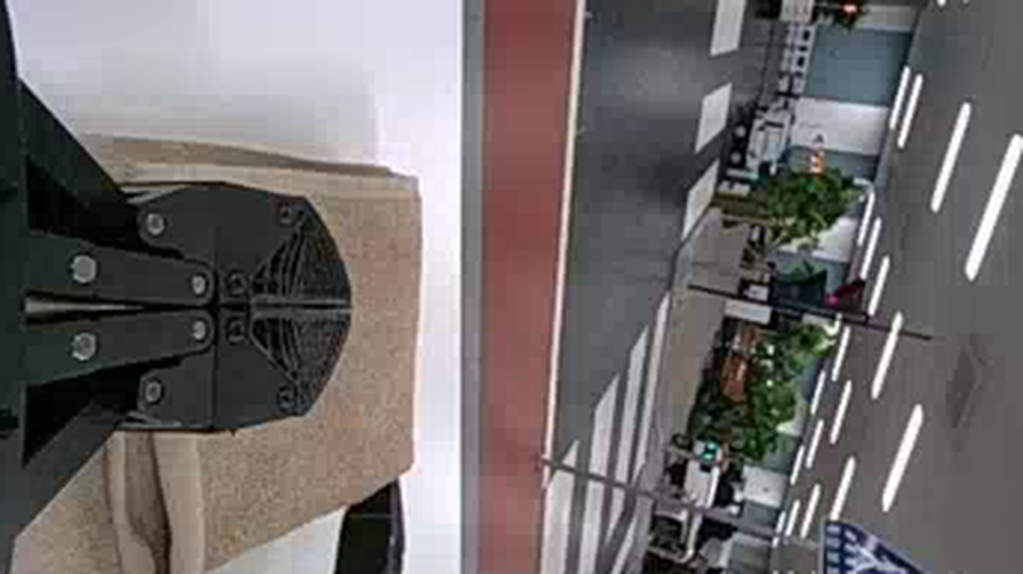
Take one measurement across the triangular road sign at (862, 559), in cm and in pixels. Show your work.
Real span ≈ 43.2 cm
Edge pixels: (823, 555), (917, 566)
Apparent span = √((917 - 823)² + (566 - 555)²) = 95 px
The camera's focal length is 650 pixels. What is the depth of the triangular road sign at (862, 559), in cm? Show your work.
Depth = focal length × real span / apparent span = 650 × 43.2 / 95 = 295.6 cm
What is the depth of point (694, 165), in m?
6.64
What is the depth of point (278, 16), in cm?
29.9
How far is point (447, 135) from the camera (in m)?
0.46
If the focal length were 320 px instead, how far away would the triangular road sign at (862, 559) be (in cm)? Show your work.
Depth = focal length × real span / apparent span = 320 × 43.2 / 95 = 145.5 cm
